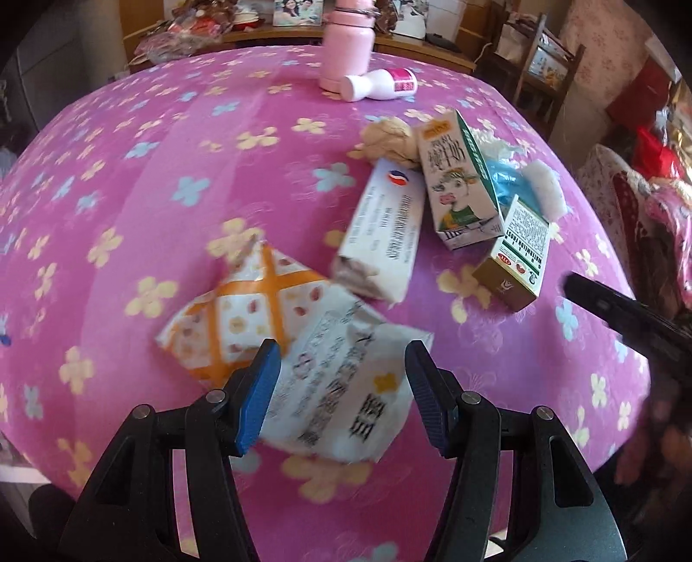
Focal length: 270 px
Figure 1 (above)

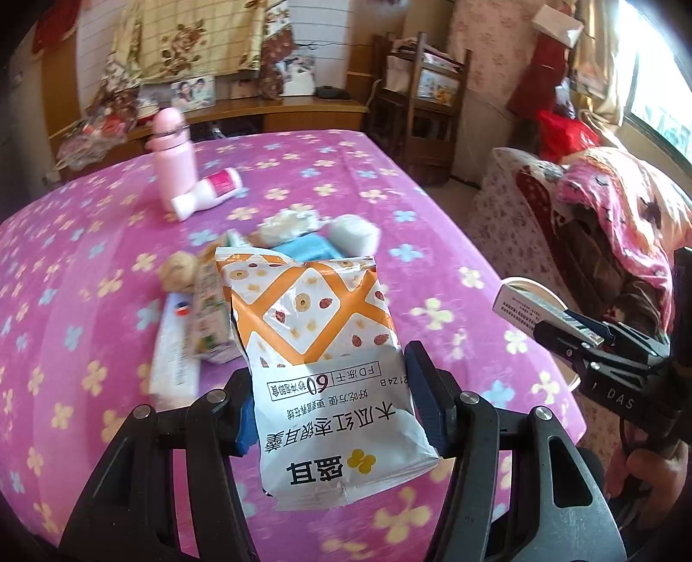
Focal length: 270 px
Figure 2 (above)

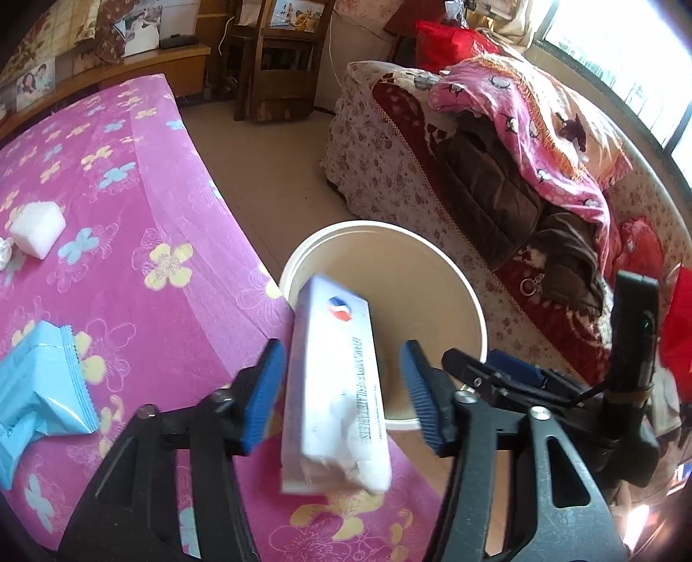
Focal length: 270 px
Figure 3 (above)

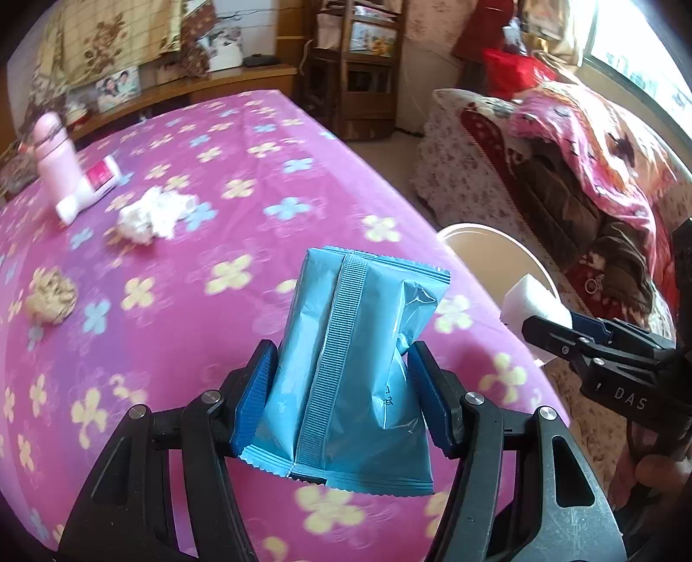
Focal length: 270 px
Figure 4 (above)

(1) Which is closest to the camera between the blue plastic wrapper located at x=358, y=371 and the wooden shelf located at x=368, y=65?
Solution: blue plastic wrapper
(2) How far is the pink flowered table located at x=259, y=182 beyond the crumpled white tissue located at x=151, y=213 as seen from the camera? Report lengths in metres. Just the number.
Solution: 0.086
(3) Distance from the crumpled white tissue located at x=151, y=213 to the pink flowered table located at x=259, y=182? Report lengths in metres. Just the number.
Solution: 0.132
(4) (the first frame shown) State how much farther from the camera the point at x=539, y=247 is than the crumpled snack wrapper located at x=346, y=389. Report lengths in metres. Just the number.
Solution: 0.057
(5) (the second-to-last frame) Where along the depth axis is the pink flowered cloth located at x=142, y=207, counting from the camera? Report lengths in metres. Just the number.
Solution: 0.169
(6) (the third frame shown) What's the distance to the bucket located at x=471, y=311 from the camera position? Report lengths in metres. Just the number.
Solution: 0.336
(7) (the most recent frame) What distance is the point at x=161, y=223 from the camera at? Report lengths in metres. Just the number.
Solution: 0.203
